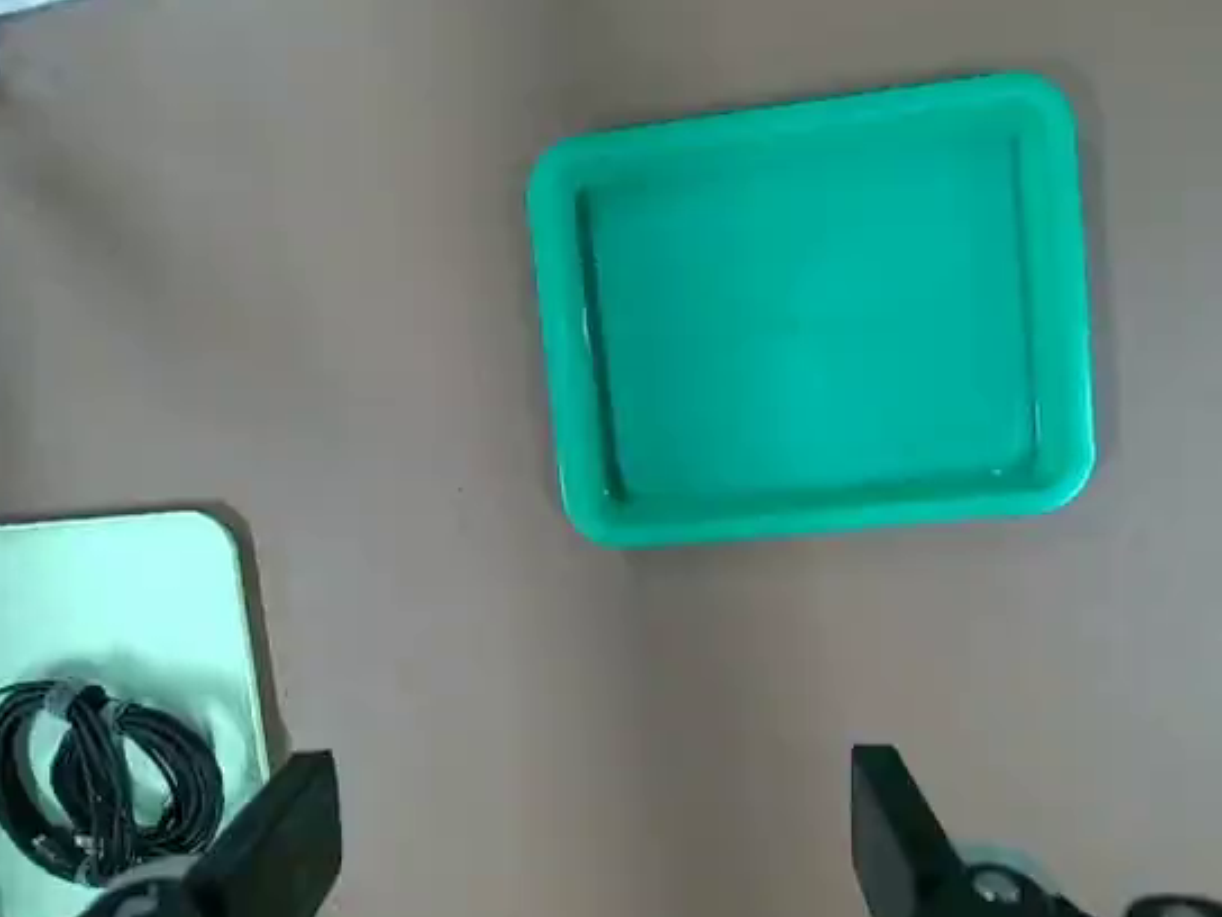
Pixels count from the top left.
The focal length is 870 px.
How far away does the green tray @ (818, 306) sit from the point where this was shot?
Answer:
57 centimetres
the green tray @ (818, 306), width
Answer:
34 centimetres
